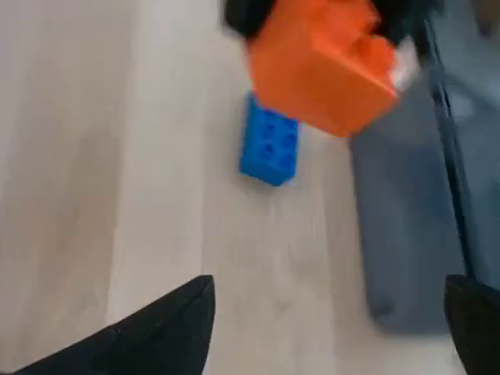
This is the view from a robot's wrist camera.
1. Is the orange block at (321, 63) within 3 cm of the gripper fingertips along a straight line? True or false?
False.
2. In the image, does the gripper appear to the left of the blue block at (270, 152)? True or false?
False.
3. When the orange block at (321, 63) is moved over to the blue block at (270, 152), does it end up farther from the camera or closer to it?
Farther.
4. Which vertical image direction gets the gripper out of the way of the blue block at (270, 152)?
Down.
